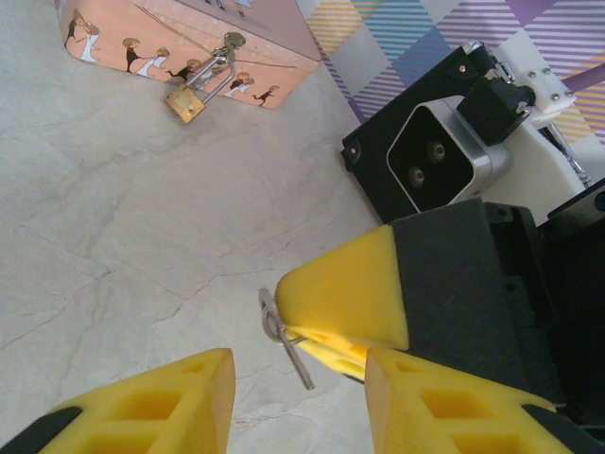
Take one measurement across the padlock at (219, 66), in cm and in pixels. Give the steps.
True span ~ 9.3 cm
Opposite edges: (176, 112), (245, 39)
Span in the image = sqrt((245 - 176)**2 + (112 - 39)**2) = 100 px
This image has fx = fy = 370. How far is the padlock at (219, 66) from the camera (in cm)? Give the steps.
Distance from the camera = focal length * true span / span in the image = 370 * 9.3 / 100 = 34.4 cm
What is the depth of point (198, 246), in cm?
30.6
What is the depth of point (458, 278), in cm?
9.9
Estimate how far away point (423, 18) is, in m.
0.588
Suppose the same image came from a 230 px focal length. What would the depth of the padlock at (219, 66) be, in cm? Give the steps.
Distance from the camera = focal length * true span / span in the image = 230 * 9.3 / 100 = 21.4 cm
